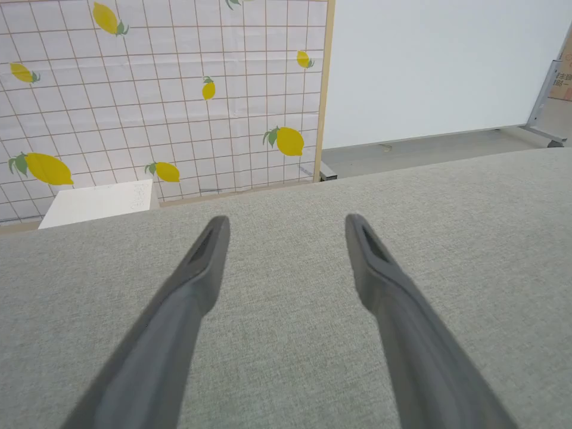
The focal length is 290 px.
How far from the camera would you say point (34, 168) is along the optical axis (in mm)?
636

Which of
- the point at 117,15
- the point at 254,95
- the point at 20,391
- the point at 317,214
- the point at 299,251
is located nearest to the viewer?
the point at 20,391

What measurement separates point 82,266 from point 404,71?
3.725ft

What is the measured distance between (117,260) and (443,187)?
31.4 cm

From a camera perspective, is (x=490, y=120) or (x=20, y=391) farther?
(x=490, y=120)

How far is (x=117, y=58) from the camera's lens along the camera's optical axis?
572 mm

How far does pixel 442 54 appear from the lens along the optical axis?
103.5 centimetres

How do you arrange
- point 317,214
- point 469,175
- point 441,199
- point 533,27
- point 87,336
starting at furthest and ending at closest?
1. point 533,27
2. point 469,175
3. point 441,199
4. point 317,214
5. point 87,336

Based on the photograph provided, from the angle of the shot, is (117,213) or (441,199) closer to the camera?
(441,199)

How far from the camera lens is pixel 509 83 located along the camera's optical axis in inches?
48.29

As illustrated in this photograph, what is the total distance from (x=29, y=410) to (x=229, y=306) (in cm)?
10.4

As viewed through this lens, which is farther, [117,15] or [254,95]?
[254,95]

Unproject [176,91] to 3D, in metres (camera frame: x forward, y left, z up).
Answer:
(0.647, 0.251, 0.283)

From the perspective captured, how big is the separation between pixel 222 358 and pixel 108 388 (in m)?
0.10

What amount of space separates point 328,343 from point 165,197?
0.73 meters

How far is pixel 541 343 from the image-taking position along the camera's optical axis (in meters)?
0.16

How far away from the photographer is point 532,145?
133.3cm

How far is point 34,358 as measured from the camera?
0.474 ft

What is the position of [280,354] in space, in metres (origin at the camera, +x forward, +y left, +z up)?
(0.151, 0.003, -0.072)

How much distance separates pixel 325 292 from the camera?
0.608ft

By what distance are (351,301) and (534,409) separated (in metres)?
0.10

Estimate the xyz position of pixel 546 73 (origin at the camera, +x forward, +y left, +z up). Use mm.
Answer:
(1270, -1174, 634)

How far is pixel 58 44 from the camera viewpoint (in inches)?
20.61
